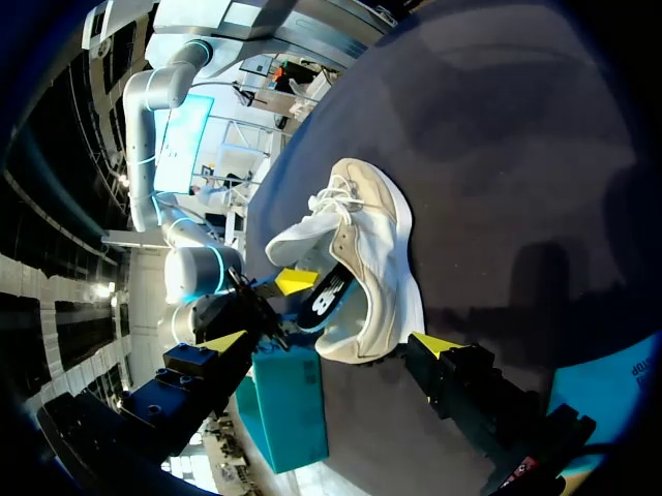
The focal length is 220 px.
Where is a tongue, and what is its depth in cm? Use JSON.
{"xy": [291, 245], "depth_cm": 22.1}
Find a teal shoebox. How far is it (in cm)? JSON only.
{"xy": [279, 402], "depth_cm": 34.6}
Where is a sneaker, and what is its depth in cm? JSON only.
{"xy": [357, 227], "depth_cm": 23.0}
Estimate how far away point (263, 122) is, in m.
3.167
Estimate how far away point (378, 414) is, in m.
0.270
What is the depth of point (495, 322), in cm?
16.3
